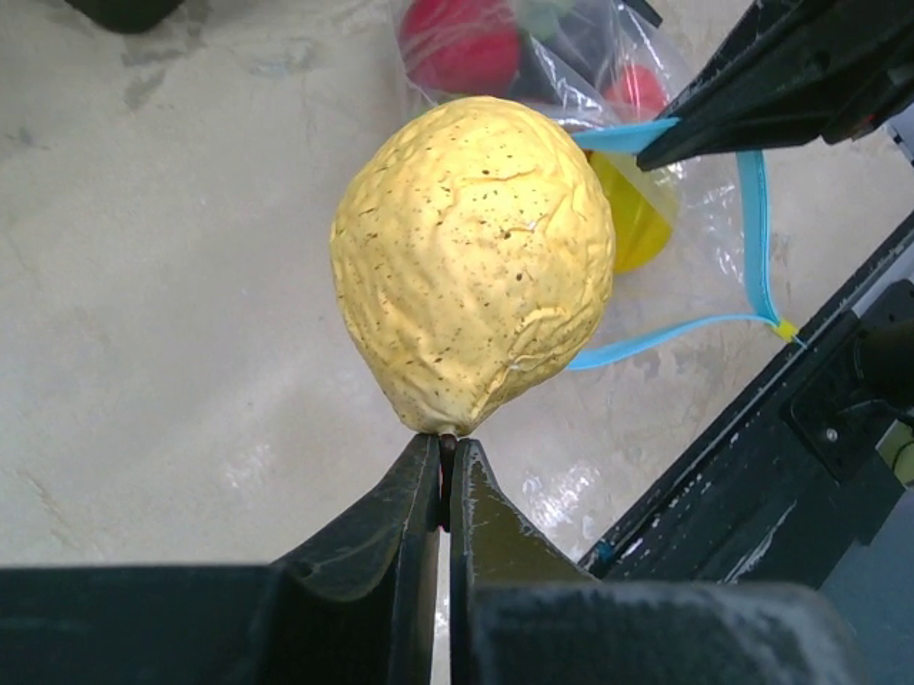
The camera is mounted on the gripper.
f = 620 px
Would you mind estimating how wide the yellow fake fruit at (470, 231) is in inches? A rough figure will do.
3 in
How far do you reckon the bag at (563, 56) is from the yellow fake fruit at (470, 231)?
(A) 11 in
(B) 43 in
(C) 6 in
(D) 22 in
(A) 11 in
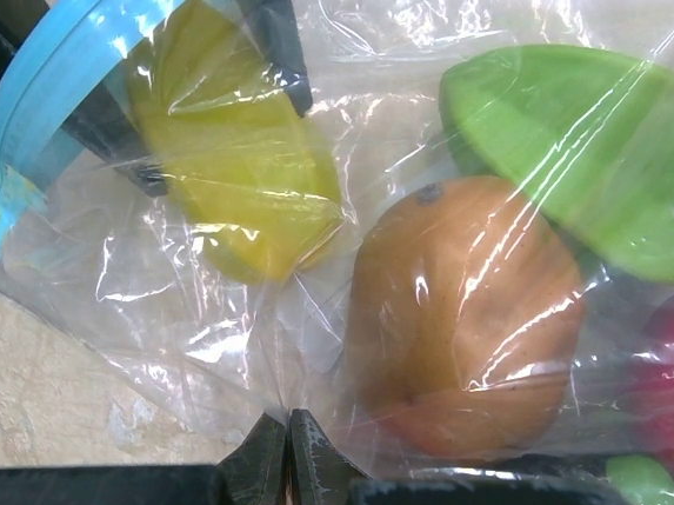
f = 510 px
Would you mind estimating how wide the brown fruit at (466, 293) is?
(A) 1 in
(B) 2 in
(B) 2 in
